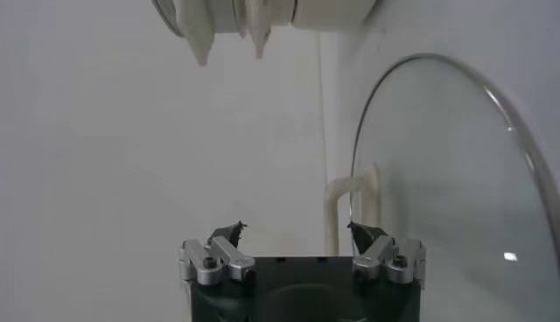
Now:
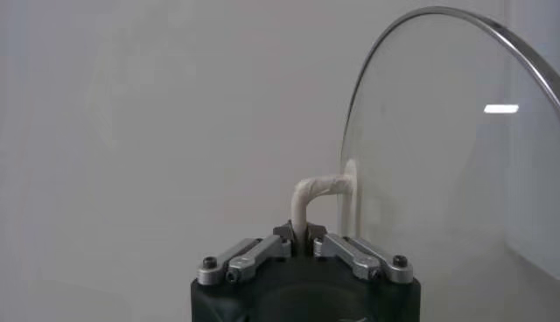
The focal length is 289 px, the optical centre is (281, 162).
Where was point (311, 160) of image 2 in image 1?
[140, 207]
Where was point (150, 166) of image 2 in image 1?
out of view
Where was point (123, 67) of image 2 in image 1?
out of view
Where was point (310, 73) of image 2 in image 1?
[144, 122]
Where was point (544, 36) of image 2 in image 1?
[327, 105]
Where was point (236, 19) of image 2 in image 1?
[76, 69]
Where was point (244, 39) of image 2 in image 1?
[82, 87]
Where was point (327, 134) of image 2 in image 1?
[158, 181]
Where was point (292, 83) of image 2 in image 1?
[126, 131]
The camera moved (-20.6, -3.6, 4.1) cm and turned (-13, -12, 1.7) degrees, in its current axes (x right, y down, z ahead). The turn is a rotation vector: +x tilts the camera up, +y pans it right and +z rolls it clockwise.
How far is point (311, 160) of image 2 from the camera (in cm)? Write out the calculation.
In image 1: (140, 207)
Lens distortion: small
Without the rotation = (140, 207) rotated by (13, 12, -1.7) degrees = (210, 143)
Shift in x = 210 - 311 = -101 px
Pixels from centre = 210 - 281 = -71 px
Depth = (focal length * move right - pixels from centre * move ahead) / shift = (289 * (-20.6) - (-71) * 4.1) / (-101) = (-5953.4 - (-291.1)) / (-101) = -5662.3 / (-101) = 56.1 cm
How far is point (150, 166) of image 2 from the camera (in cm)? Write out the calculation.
In image 1: out of view, so can't triangulate
Depth: about 58.9 cm
